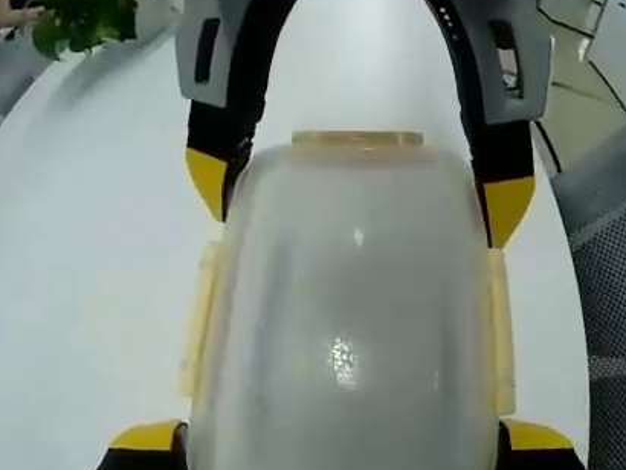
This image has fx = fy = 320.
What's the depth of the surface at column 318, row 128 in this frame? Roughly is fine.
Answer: 10 inches.
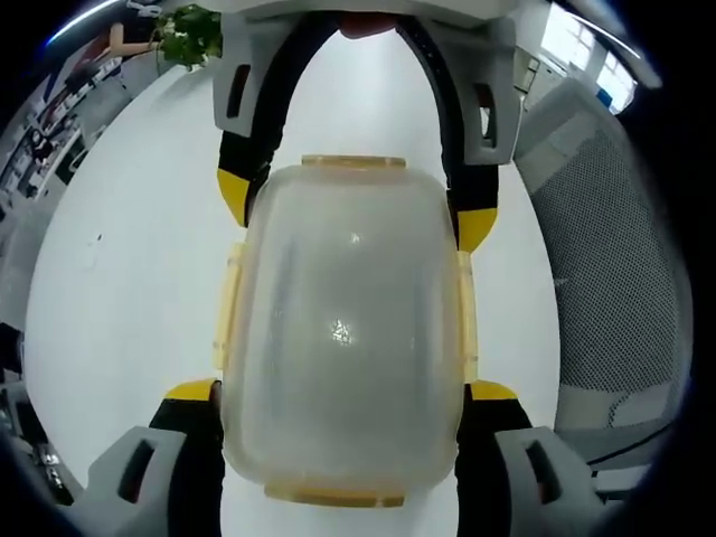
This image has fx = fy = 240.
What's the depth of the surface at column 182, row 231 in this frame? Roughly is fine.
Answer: 8 inches.
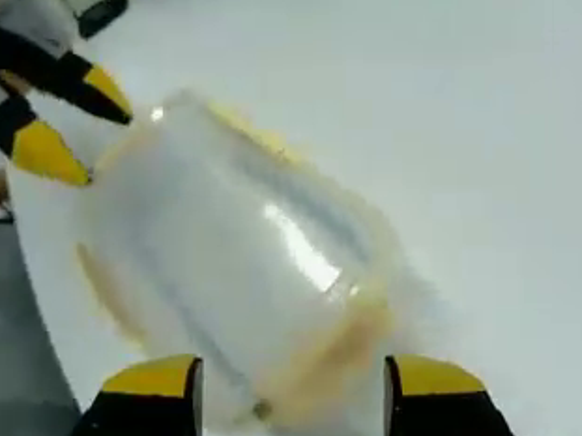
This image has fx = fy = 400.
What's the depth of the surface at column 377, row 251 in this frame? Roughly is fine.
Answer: 8 inches.
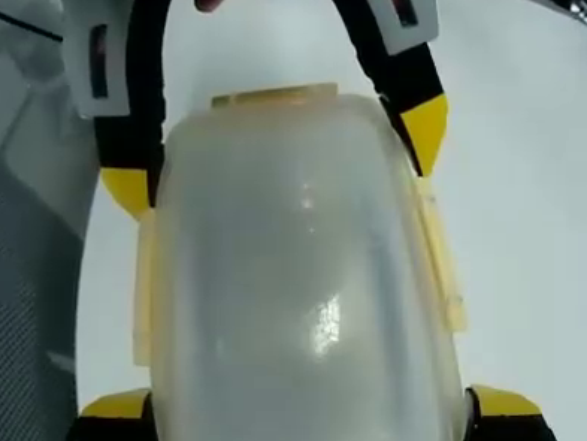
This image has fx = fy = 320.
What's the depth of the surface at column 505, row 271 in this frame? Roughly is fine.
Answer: 7 inches.
